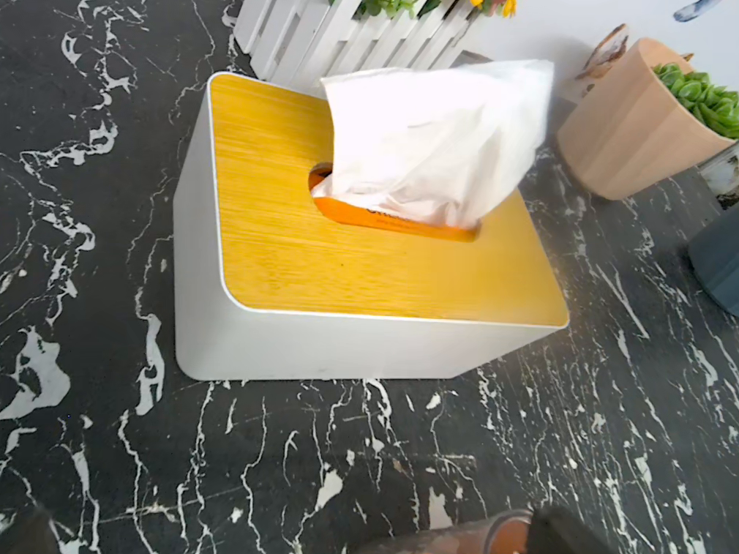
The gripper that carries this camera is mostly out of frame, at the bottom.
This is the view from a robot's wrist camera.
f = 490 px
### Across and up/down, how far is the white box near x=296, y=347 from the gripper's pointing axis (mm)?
1 mm left and 60 mm down.

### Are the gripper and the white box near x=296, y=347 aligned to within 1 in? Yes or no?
No

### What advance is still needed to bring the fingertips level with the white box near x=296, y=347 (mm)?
135 mm forward.

